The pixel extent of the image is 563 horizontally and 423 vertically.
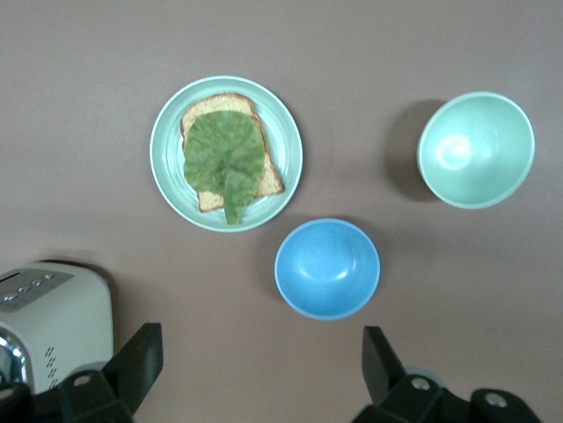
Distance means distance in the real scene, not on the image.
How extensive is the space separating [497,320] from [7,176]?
0.738 metres

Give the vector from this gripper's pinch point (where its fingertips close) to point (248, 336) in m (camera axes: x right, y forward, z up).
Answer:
(-0.044, 0.354, -0.121)

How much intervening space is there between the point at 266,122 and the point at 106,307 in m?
0.345

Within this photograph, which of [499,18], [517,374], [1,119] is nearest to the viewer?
[499,18]

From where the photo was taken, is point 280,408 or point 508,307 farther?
point 280,408

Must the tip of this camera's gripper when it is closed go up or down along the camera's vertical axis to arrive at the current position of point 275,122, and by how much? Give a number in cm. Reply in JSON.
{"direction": "up", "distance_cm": 18.4}

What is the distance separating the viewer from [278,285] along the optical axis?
0.443 meters

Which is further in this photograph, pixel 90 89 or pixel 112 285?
pixel 112 285

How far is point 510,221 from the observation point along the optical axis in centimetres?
47.1

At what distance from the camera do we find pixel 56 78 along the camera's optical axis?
45.1 cm

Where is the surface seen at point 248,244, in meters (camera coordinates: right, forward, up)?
(-0.051, 0.490, -0.042)

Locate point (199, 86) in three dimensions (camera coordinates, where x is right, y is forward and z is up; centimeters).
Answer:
(-10.7, 42.7, 16.1)

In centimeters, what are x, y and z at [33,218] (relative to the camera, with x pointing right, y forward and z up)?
(-36.4, 49.1, -0.5)

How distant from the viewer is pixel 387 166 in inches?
18.16

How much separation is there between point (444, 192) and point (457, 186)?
2.6cm

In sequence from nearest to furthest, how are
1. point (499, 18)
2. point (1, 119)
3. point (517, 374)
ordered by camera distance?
point (499, 18)
point (1, 119)
point (517, 374)

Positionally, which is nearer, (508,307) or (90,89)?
(90,89)

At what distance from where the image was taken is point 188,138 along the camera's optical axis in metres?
0.433

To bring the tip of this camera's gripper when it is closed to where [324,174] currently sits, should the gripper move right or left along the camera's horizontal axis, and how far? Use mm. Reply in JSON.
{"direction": "right", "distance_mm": 65}

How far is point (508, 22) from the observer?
0.422 meters

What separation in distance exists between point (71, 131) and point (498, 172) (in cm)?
56.6

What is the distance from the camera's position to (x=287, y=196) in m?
0.449

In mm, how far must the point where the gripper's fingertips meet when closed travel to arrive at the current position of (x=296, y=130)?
314

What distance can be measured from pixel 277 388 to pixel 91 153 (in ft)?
1.456

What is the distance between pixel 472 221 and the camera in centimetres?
47.2

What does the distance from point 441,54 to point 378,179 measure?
6.89 inches

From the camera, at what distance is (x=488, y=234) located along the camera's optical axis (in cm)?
47.5
